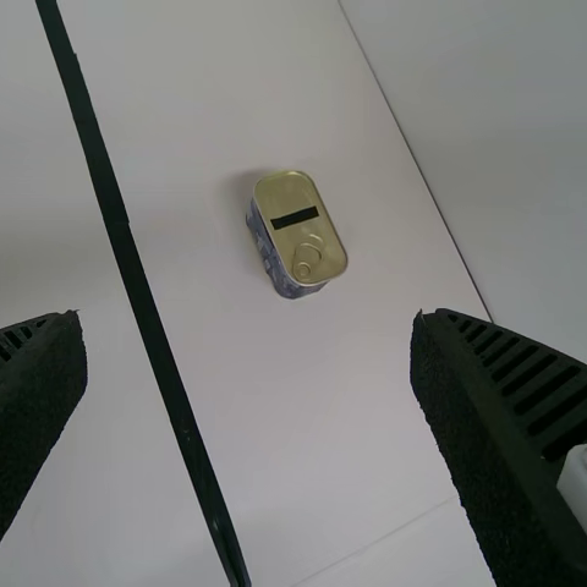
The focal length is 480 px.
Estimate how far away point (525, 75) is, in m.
0.38
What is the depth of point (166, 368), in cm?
37.6
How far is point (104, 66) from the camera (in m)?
0.44
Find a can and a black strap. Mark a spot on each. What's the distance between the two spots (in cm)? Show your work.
Can: pixel (287, 219), depth ~ 39.5 cm
Black strap: pixel (103, 177), depth ~ 41.1 cm
Difference across the image ~ 16.3 cm
Depth difference = 41.1 - 39.5 = 1.6 cm
Distance = sqrt(difference across the image**2 + depth difference**2) = sqrt(16.3**2 + 1.6**2) = 16.4 cm
